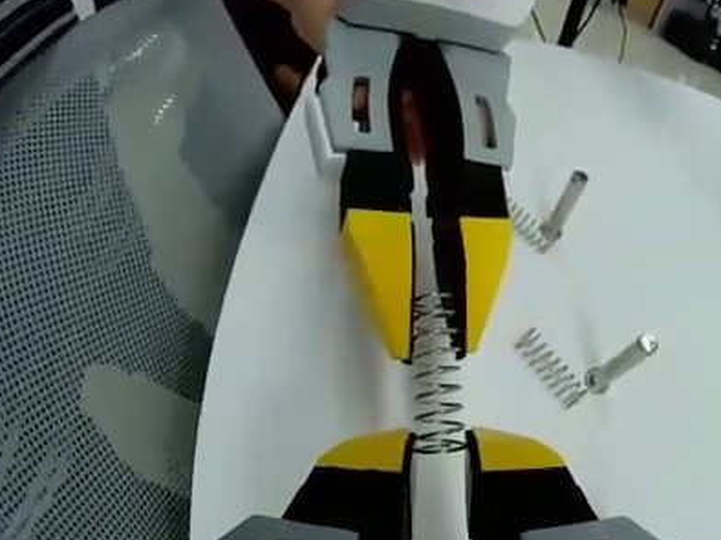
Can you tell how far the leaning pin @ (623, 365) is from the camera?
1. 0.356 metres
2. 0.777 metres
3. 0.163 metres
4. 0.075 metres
3
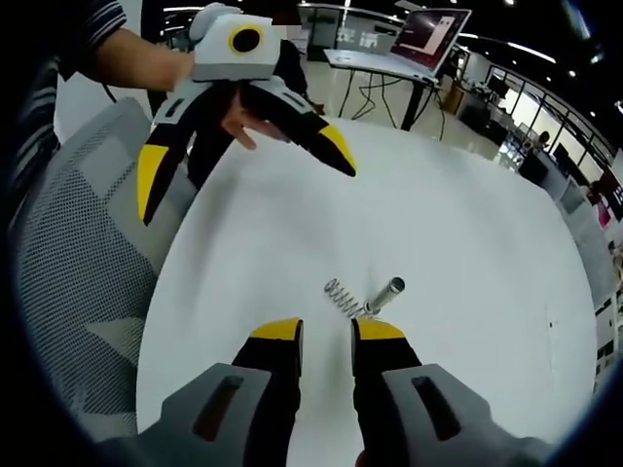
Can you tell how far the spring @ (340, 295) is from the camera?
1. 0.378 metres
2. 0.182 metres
2
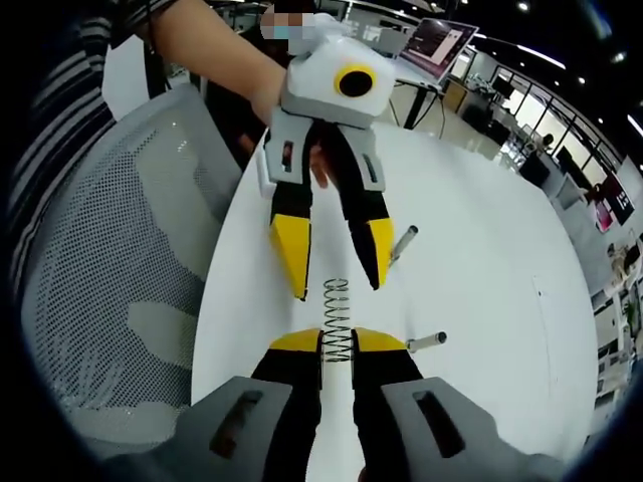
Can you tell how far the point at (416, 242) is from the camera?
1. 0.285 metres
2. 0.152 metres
1
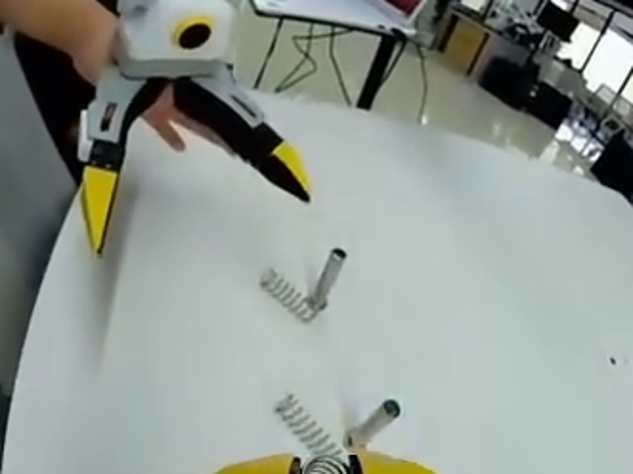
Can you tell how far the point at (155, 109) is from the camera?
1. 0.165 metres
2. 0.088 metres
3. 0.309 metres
3
